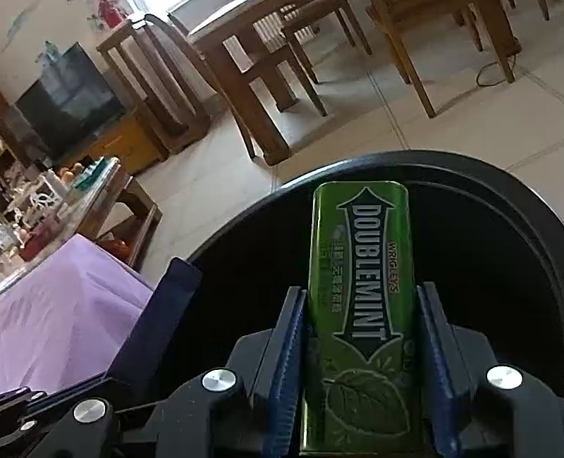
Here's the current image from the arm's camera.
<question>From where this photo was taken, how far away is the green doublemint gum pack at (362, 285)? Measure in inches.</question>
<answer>That's 4.3 inches.</answer>
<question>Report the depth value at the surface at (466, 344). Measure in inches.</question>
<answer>The depth is 3.4 inches.</answer>
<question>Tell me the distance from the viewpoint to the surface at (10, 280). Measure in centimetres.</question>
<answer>Approximately 188.2 centimetres.</answer>
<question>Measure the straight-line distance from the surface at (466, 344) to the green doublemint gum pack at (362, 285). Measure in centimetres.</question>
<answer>I'd say 3.2 centimetres.</answer>
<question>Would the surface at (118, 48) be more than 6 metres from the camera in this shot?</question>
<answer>no</answer>
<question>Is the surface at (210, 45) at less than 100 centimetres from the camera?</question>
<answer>no</answer>
